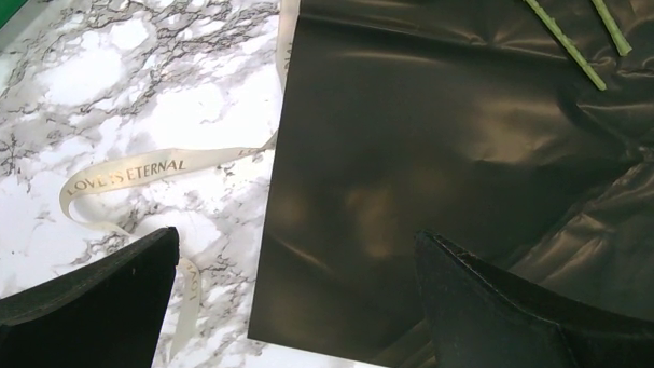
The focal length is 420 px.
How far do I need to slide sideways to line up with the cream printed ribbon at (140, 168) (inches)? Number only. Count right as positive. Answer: -5.4
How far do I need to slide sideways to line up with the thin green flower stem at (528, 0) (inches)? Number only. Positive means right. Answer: 6.3
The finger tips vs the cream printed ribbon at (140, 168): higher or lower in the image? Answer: lower
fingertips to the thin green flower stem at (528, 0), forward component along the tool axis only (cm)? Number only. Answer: 21.0
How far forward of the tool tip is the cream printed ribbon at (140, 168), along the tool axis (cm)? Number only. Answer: 15.6
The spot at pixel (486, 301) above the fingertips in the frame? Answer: no
